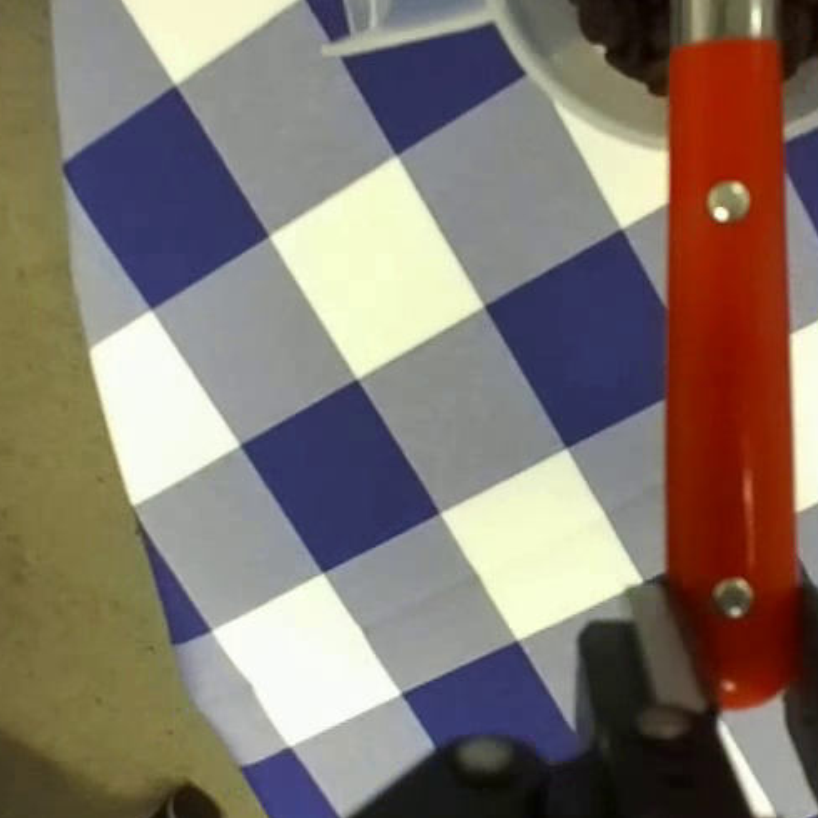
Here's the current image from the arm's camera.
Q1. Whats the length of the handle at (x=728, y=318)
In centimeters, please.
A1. Around 8.9 centimeters, longest side.

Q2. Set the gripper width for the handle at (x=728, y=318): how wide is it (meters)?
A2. Close to 0.016 meters.

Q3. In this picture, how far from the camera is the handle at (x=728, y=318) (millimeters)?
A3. Estimated at 163 millimeters.

